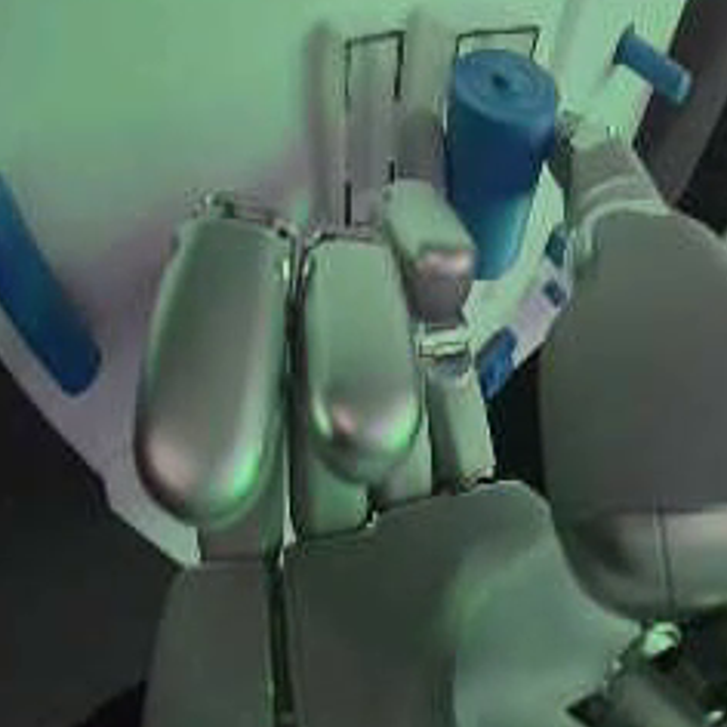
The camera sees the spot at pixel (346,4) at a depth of 9.7 cm.
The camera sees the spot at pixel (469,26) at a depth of 11.9 cm.
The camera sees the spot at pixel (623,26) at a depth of 15.5 cm.
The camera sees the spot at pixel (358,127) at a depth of 11.5 cm.
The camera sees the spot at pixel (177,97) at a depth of 9.2 cm.
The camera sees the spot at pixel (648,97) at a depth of 22.9 cm.
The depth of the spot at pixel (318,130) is 12.0 cm.
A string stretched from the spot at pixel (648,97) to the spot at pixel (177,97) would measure 31.2 cm.
